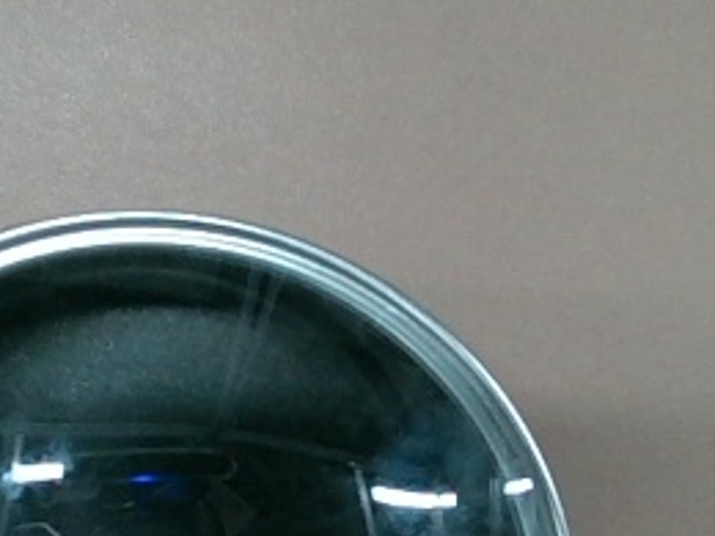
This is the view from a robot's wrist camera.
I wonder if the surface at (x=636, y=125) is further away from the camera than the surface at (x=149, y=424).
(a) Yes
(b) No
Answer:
(a)
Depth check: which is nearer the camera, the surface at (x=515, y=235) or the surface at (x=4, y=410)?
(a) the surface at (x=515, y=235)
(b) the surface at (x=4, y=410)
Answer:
(b)
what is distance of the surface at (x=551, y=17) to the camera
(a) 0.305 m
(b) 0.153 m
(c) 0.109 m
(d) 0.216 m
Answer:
(a)
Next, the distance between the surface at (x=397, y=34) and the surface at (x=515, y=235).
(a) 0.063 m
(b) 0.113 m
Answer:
(a)
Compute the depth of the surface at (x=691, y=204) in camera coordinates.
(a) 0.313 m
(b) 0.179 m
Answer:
(a)
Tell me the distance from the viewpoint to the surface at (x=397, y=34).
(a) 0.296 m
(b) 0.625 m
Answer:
(a)
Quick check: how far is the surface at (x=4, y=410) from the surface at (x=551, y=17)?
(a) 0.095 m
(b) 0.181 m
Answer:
(b)
